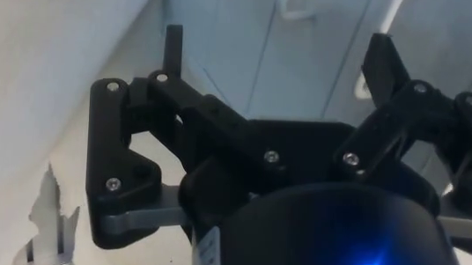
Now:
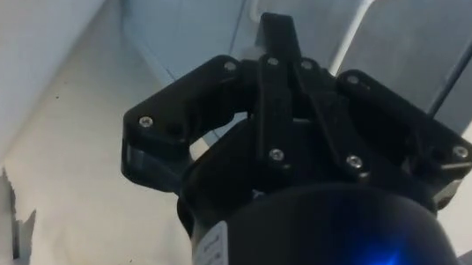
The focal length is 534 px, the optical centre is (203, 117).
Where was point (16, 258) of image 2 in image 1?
[61, 252]
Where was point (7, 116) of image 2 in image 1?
[53, 114]
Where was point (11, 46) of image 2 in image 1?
[57, 46]
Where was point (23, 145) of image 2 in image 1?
[68, 143]
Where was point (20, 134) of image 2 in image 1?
[65, 132]
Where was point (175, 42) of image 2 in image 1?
[213, 42]
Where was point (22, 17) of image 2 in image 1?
[68, 18]
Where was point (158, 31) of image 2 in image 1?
[198, 32]
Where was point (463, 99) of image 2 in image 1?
out of view
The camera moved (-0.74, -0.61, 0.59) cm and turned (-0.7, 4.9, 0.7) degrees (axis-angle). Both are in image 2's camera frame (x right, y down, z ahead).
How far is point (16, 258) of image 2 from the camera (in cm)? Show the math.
Match in image 1: (61, 252)
Lens distortion: small
Corrected for the turn = (61, 252) rotated by (0.7, -4.9, -0.7) degrees = (13, 251)
Shift in y = 251 − 258 = -7 px, too small to triangulate
Depth ≈ 71.0 cm
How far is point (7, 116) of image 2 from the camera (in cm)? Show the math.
Match in image 1: (53, 114)
Lens distortion: small
Corrected for the turn = (53, 114) rotated by (0.7, -4.9, -0.7) degrees = (2, 109)
Shift in y = 109 − 116 = -7 px, too small to triangulate
Depth ≈ 52.8 cm
